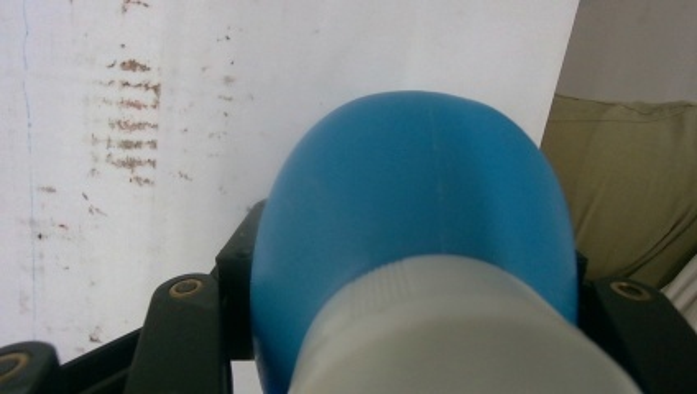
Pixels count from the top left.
> Assess if the spot at (x=362, y=155) is at a larger distance from the camera than the spot at (x=508, y=89).
1. No
2. Yes
1
> How far is the spot at (x=94, y=191) away from the spot at (x=673, y=199)?
1. 21.3 centimeters
2. 45.9 centimeters
2
> Judging by depth only, is the spot at (x=439, y=46) nearer to the viewer than the spot at (x=673, y=199)?
1. Yes
2. No
1
> What distance is the spot at (x=541, y=107) from the camera at?
1. 10.3 centimeters
2. 20.8 centimeters
2
> Which has more distance from the camera: the spot at (x=94, y=191) or the spot at (x=676, y=143)?
1. the spot at (x=676, y=143)
2. the spot at (x=94, y=191)
1
> How far apart are the spot at (x=541, y=107) and the spot at (x=676, y=143) in real space, point to point?
1. 44.6 centimeters
2. 10.8 centimeters
3. 90.8 centimeters
4. 22.0 centimeters
4
